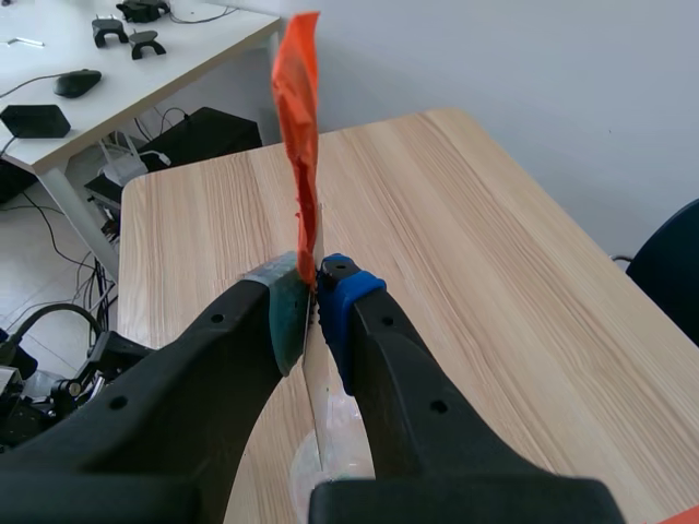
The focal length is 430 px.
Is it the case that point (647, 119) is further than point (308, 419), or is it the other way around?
point (647, 119)

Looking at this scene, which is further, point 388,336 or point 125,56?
point 125,56

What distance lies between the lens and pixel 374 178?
66.7cm

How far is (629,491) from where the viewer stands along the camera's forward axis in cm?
37.0

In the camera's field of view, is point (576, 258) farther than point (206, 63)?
No

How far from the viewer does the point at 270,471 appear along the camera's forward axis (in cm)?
39.2

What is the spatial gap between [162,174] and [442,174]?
455mm

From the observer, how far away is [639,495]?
0.368m

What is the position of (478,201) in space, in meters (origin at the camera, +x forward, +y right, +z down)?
(0.627, 0.179, -0.086)

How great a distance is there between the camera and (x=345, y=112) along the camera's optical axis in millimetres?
1313

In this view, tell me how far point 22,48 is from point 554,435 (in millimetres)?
1424

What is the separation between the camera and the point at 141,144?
59.88 inches

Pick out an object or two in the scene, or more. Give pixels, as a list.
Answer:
- orange tag (297, 121)

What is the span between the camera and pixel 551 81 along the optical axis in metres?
0.886

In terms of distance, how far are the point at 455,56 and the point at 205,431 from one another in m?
1.065

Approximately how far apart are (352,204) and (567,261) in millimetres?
301

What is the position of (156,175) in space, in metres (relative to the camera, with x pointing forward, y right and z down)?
(0.697, -0.328, -0.139)

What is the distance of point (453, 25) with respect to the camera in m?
0.937
